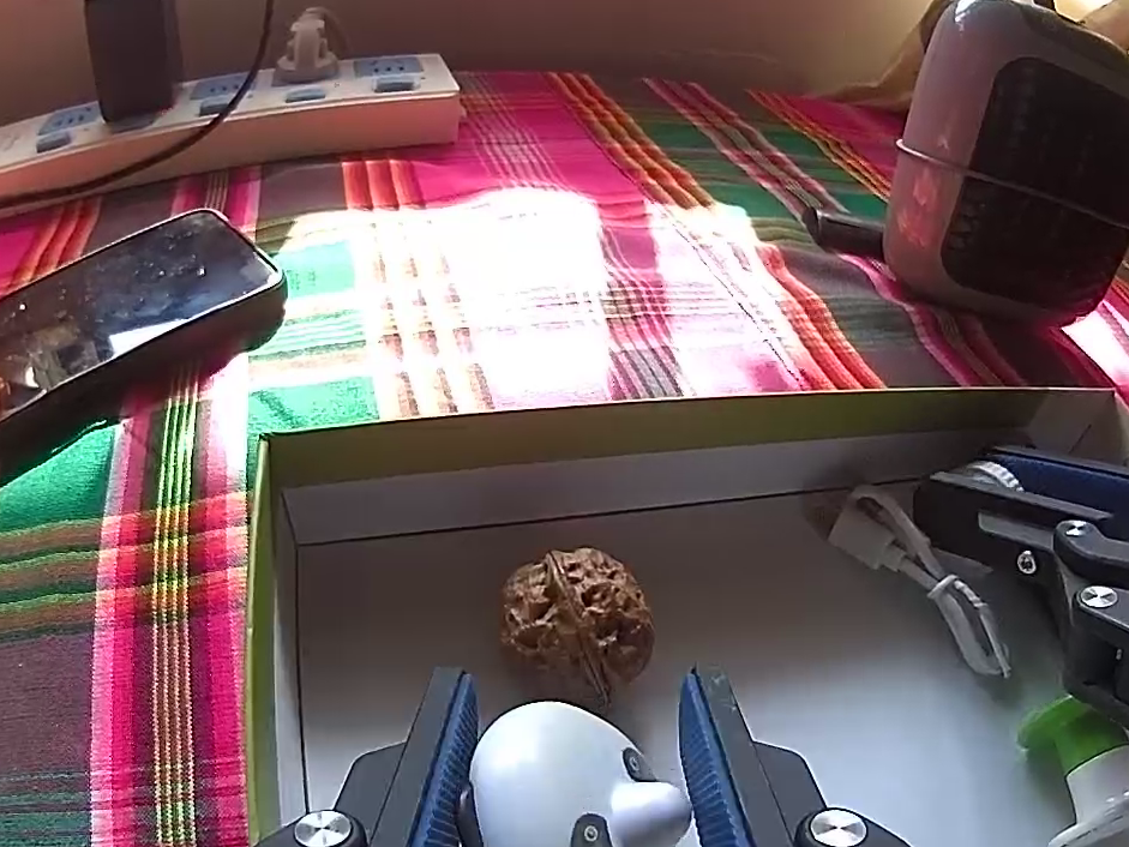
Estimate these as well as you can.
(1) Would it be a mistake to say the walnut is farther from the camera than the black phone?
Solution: Yes
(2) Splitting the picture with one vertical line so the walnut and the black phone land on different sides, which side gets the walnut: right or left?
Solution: Right
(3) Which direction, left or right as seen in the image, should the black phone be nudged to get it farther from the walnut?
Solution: Left
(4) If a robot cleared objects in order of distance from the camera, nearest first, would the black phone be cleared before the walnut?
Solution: No
